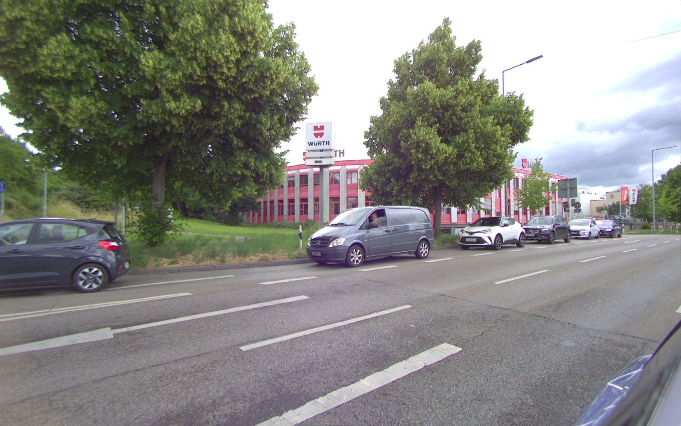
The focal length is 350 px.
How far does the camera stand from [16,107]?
10420mm

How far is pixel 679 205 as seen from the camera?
50.0 meters

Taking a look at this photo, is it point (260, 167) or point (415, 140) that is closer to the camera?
point (260, 167)

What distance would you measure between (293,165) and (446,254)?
1312 inches

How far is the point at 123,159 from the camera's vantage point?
10783 mm

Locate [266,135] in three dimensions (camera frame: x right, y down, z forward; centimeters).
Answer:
(-222, -227, 1135)

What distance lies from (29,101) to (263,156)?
6.98m

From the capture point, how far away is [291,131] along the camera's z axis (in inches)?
485

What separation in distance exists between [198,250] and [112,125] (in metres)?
4.23

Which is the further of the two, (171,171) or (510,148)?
(510,148)

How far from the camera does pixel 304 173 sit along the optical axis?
141 ft

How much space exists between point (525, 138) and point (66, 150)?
2041 centimetres

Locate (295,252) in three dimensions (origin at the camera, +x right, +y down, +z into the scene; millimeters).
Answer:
(-1471, 1512, 12846)

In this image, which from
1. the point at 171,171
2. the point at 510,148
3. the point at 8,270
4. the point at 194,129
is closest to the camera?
the point at 8,270

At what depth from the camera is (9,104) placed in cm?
1133

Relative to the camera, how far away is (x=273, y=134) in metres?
11.5

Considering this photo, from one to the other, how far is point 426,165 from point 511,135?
7.03 meters

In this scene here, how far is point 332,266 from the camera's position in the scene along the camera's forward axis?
33.6 ft

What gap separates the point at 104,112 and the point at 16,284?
207 inches

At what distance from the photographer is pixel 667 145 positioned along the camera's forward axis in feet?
155

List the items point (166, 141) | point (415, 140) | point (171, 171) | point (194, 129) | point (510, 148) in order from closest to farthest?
point (194, 129)
point (166, 141)
point (171, 171)
point (415, 140)
point (510, 148)

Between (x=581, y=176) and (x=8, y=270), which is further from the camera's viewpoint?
(x=581, y=176)

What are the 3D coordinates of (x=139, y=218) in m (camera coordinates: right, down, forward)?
(-6.19, 0.31, 11.13)
